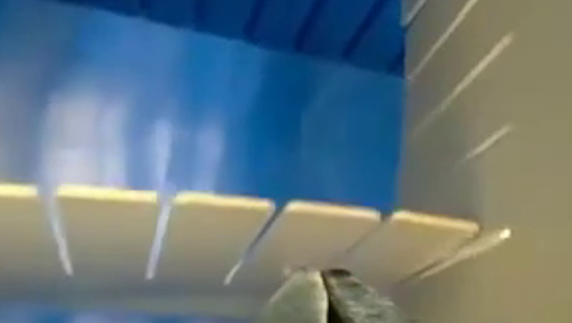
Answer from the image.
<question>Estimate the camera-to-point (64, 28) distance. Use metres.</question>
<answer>0.302</answer>
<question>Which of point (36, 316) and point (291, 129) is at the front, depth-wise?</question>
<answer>point (36, 316)</answer>
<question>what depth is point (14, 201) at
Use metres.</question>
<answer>0.144</answer>
